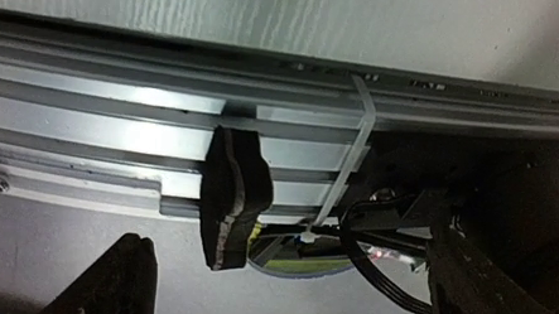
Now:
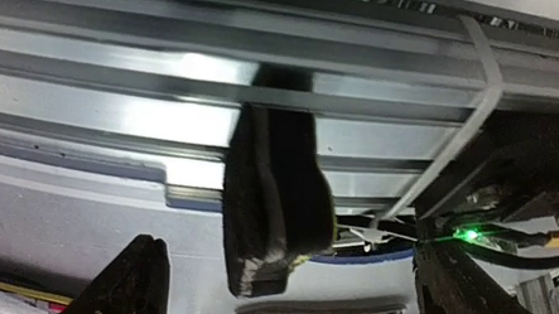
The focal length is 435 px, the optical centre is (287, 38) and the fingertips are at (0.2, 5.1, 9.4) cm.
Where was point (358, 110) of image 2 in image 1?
[286, 131]
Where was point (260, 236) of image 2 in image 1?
[230, 193]
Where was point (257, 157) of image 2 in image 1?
[226, 150]
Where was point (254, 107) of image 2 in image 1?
[223, 127]
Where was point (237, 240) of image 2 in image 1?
[217, 203]
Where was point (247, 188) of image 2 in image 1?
[221, 171]
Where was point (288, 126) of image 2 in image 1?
[242, 138]
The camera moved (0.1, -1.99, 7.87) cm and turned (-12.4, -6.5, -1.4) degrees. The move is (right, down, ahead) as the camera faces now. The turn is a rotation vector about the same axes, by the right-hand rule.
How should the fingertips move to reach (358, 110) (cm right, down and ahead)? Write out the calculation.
In image 1: (286, 131)
Lens distortion: small
With the camera's turn undone = (286, 131) rotated by (12.4, 6.5, 1.4) degrees = (334, 36)
Disparity in y = 36 − 110 = -74 px
Pixels from centre = 36 − 38 = -2 px
Depth = (focal length × move down − pixels from centre × move ahead) ÷ disparity = (435 × (-1.99) − (-2) × 7.87) ÷ (-74) = (-865.65 − (-15.74)) ÷ (-74) = -849.91 ÷ (-74) = 11.5 cm
Right of the camera = (x − centre x) × depth ÷ focal length = (358 − 287) × 11.5 ÷ 435 = 1.9 cm
Down from the camera = (y − centre y) × depth ÷ focal length = (110 − 38) × 11.5 ÷ 435 = 1.9 cm
Offset = (right, down, depth) − fingertips = (1.9, 1.9, 11.5) − (0.2, 5.1, 9.4) = (1.7, -3.2, 2.1) cm
Between the fingers? no
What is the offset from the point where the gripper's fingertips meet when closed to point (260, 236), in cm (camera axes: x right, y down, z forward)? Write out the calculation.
In image 1: (230, 193)
Lens distortion: noticeable, but triangulation still works here
With the camera's turn undone = (230, 193) rotated by (12.4, 6.5, 1.4) degrees = (279, 91)
Disparity in y = 91 − 236 = -145 px
Pixels from centre = 91 − 38 = 53 px
Depth = (focal length × move down − pixels from centre × move ahead) ÷ disparity = (435 × (-1.99) − 53 × 7.87) ÷ (-145) = (-865.65 − 417.11) ÷ (-145) = -1282.76 ÷ (-145) = 8.8 cm
Right of the camera ≈ -0.6 cm
Down from the camera ≈ 4.3 cm
Offset = (right, down, depth) − fingertips = (-0.6, 4.3, 8.8) − (0.2, 5.1, 9.4) = (-0.8, -0.8, -0.6) cm
Between the fingers? yes
